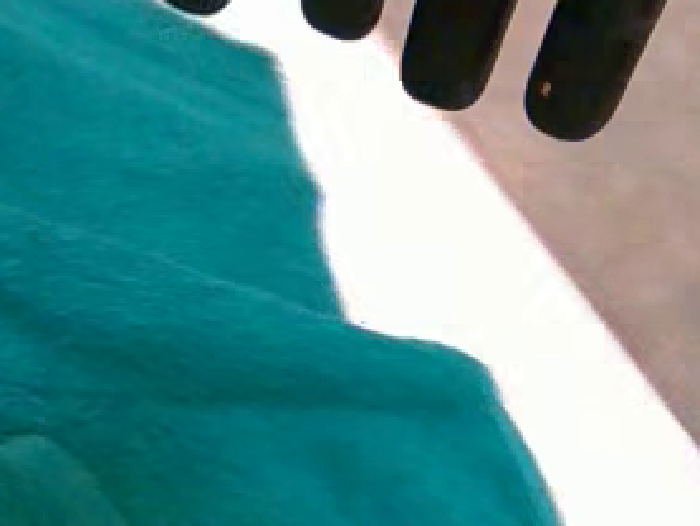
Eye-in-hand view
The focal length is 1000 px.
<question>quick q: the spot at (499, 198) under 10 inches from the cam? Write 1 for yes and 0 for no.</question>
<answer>0</answer>
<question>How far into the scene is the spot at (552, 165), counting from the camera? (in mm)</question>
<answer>716</answer>
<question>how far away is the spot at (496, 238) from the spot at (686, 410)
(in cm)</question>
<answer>15.6</answer>
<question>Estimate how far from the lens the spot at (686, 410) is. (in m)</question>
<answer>0.652</answer>
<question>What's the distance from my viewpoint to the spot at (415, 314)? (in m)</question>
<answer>0.567</answer>
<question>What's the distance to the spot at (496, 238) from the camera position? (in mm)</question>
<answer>669</answer>
